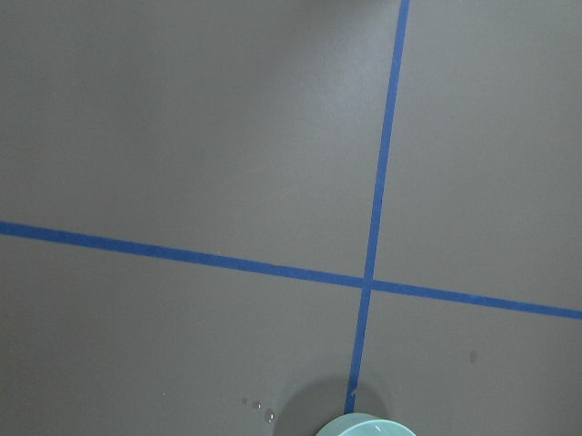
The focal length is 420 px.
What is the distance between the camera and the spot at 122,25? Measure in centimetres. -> 35.9
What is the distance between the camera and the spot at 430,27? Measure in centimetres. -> 43.9
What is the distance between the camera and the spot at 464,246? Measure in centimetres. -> 44.3
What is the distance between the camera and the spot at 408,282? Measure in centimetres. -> 42.5
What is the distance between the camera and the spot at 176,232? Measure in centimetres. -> 36.6
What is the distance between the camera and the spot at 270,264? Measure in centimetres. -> 38.7
